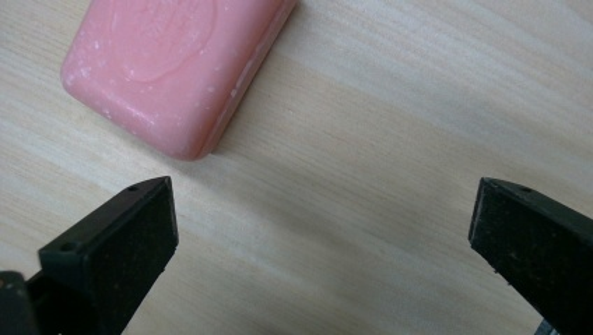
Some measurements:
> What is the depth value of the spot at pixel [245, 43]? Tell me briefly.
Looks like 0.096 m.
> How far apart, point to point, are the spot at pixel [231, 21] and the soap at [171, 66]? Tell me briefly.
About 0.023 m apart.
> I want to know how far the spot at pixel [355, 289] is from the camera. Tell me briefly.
Maybe 0.125 m.
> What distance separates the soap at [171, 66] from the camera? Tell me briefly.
Around 0.095 m.
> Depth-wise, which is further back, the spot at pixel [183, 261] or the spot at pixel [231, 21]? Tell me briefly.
the spot at pixel [183, 261]
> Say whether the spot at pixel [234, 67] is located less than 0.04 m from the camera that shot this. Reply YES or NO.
NO.
